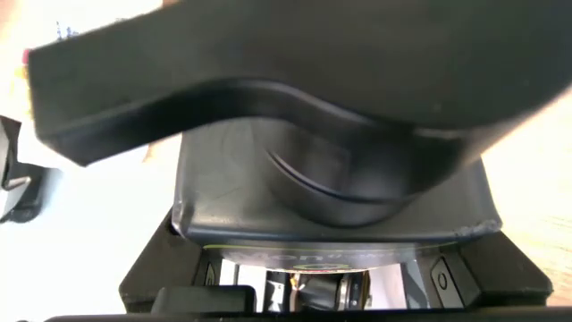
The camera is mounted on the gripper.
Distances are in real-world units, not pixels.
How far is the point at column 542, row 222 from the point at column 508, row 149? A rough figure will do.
approximately 7 cm
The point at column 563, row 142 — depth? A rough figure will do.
approximately 26 cm
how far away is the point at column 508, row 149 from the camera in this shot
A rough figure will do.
approximately 28 cm
